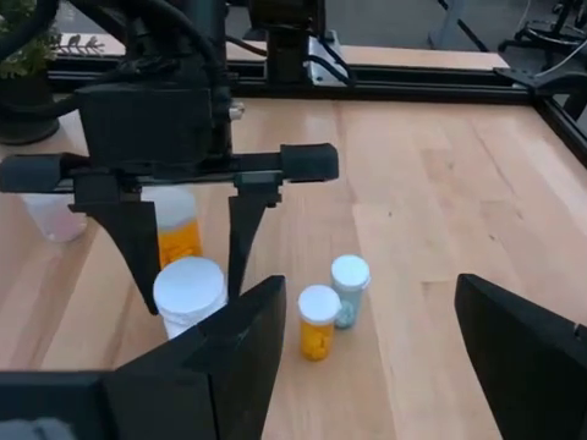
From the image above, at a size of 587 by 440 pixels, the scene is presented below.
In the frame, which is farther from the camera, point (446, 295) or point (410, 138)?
point (410, 138)

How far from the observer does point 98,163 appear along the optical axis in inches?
7.09

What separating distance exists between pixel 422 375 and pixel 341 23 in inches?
122.68

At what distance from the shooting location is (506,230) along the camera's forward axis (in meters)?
0.376

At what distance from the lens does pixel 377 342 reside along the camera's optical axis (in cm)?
29.2

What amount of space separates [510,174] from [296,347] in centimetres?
32.6

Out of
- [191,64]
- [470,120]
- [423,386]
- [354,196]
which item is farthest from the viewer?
[470,120]

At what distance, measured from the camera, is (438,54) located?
2.132ft

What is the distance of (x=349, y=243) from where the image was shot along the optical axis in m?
0.360

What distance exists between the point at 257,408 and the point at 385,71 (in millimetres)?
569

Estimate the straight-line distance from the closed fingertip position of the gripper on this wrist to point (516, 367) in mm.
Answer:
42

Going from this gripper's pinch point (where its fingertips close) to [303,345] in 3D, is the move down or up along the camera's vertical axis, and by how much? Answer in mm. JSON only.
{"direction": "down", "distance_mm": 68}

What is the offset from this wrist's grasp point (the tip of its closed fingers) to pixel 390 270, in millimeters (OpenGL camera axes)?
(64, -25, -232)

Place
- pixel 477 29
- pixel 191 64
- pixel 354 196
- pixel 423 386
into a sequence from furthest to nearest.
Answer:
pixel 477 29 > pixel 354 196 > pixel 423 386 > pixel 191 64

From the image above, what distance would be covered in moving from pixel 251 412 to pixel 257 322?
0.017 m

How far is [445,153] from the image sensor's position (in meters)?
0.464

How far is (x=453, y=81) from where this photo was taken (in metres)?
0.568

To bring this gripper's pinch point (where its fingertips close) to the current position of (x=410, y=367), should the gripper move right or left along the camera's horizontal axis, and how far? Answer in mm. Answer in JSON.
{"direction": "right", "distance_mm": 64}

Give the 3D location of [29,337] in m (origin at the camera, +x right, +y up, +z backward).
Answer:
(-0.184, -0.083, -0.295)

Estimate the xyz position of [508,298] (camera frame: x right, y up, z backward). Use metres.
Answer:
(0.047, -0.017, -0.083)

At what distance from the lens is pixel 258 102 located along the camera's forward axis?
533 millimetres

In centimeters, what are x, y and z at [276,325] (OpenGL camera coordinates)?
(-0.4, -2.5, -9.5)

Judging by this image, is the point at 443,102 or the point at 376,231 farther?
the point at 443,102

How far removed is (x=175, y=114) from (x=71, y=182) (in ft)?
0.290

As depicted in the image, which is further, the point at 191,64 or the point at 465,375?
the point at 465,375

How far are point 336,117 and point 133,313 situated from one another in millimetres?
337

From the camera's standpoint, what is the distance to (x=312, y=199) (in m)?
0.402
